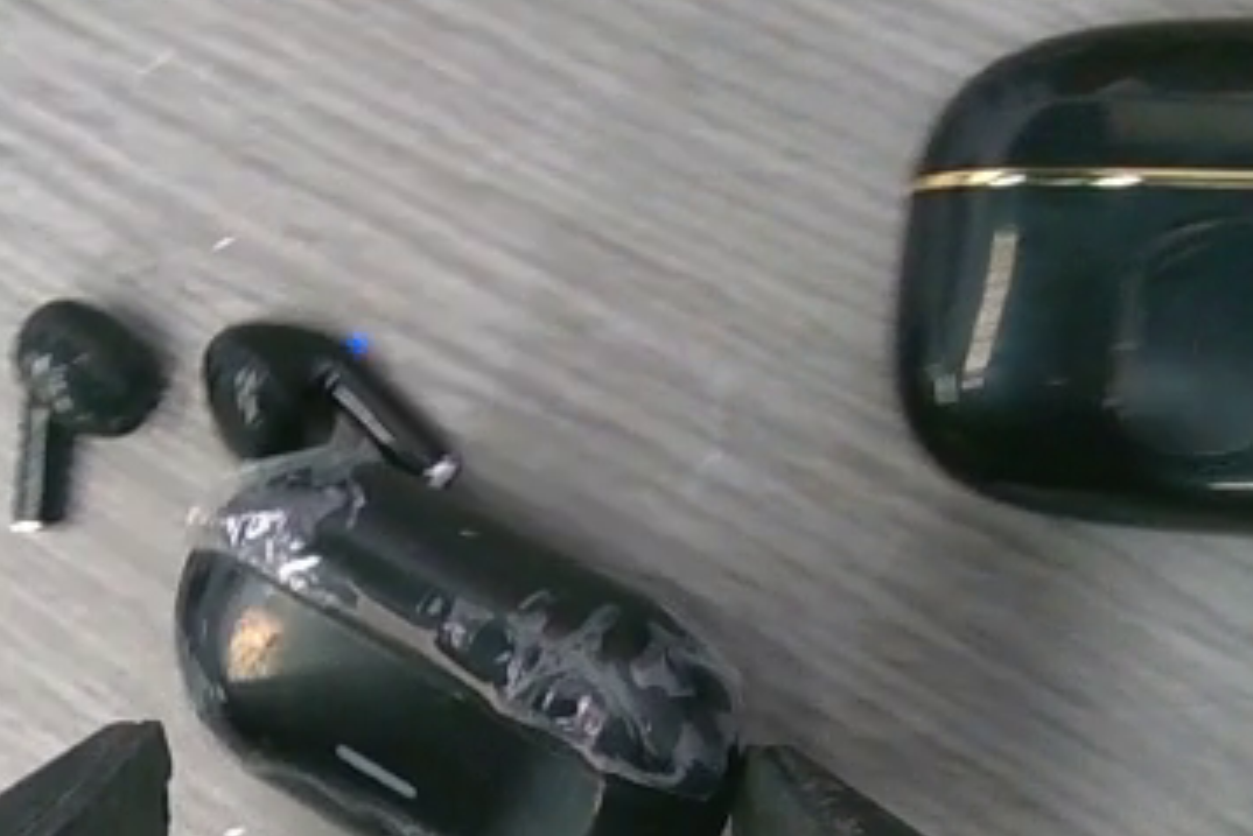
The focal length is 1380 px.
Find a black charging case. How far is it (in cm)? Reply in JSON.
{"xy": [1230, 267], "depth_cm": 11.3}
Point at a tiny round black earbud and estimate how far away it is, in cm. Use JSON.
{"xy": [96, 376], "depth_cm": 16.8}
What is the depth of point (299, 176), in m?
0.166
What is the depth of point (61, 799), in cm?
12.2
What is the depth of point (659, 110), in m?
0.150
